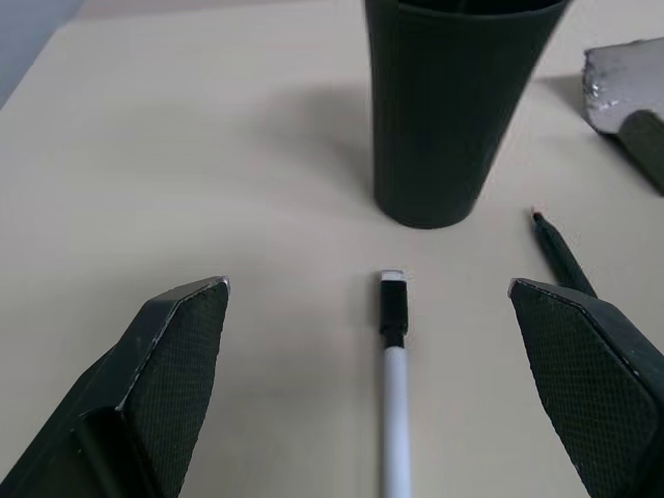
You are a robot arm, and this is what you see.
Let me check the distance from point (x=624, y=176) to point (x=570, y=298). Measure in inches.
8.7 inches.

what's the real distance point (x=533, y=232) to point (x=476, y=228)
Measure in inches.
1.2 inches.

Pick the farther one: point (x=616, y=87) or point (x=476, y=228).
Point (x=616, y=87).

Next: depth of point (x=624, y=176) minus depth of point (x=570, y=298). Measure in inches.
6.7 inches.

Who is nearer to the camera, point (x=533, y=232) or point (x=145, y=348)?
Point (x=145, y=348).

